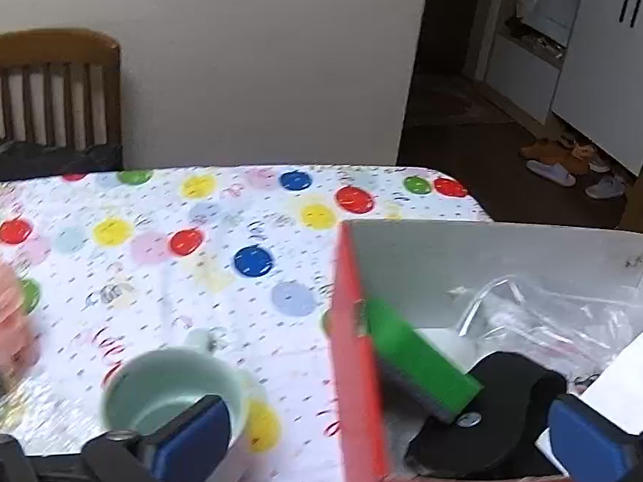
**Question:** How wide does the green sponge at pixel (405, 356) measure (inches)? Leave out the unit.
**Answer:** 1.2

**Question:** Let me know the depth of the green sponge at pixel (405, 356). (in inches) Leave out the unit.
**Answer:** 12.6

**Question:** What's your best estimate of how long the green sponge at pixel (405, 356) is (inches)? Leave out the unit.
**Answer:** 3.2

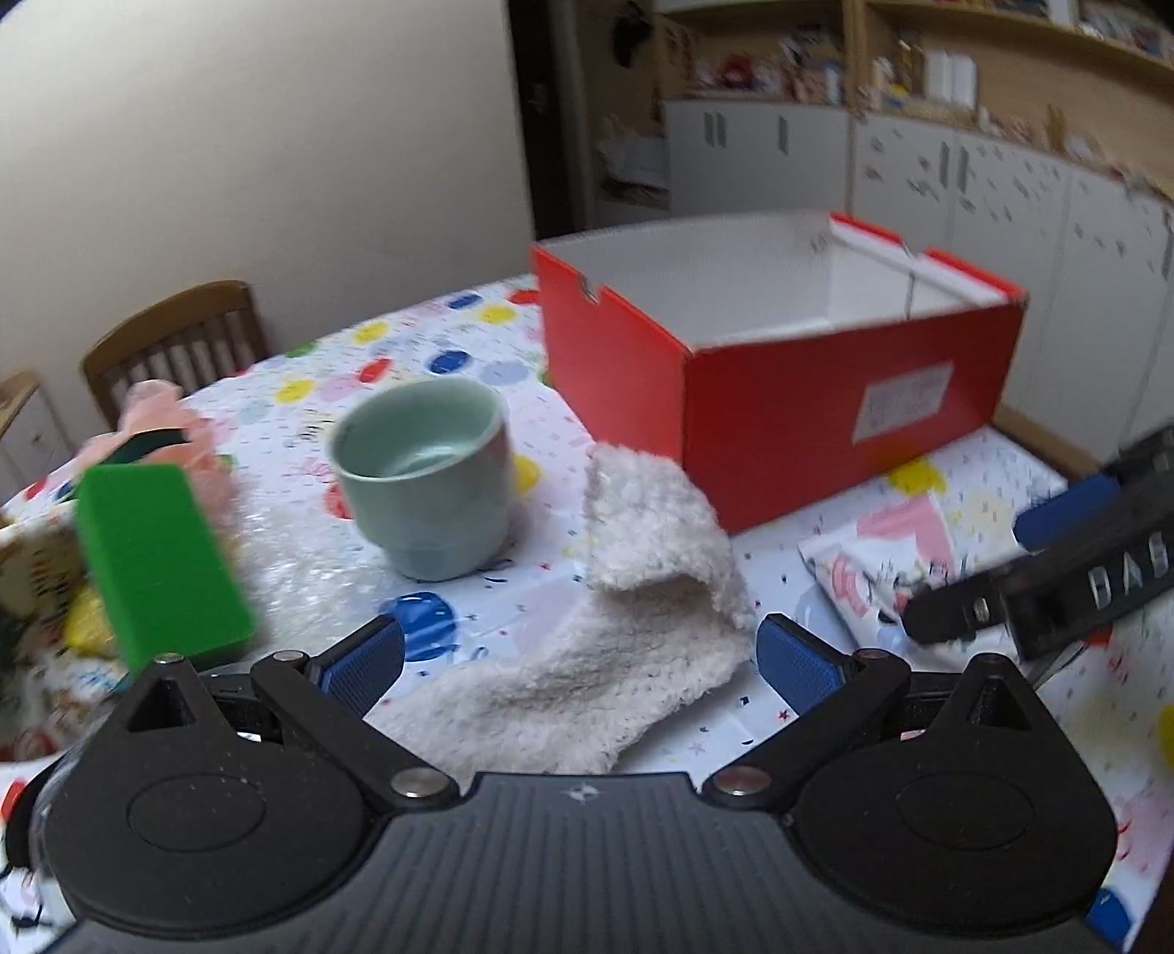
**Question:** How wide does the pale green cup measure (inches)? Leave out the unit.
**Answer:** 3.1

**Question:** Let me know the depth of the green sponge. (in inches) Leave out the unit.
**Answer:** 7.7

